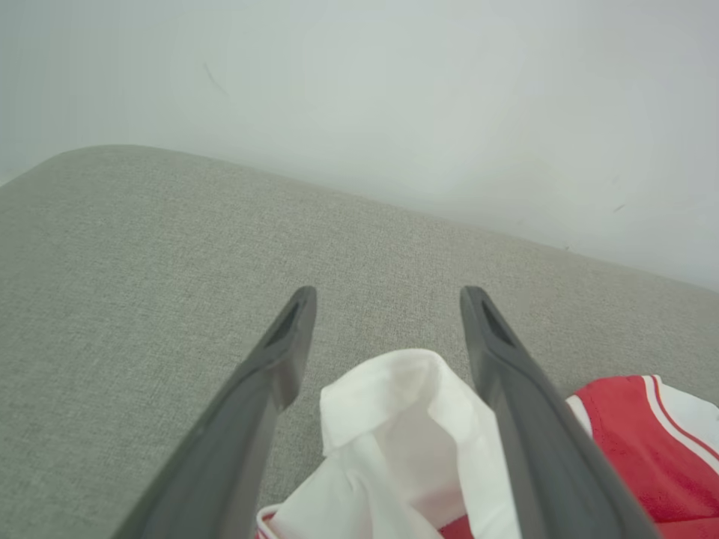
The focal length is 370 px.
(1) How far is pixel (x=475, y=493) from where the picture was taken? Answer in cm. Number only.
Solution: 11.5
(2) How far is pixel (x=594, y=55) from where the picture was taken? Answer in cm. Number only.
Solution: 36.0
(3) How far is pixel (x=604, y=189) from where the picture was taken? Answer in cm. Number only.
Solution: 45.6
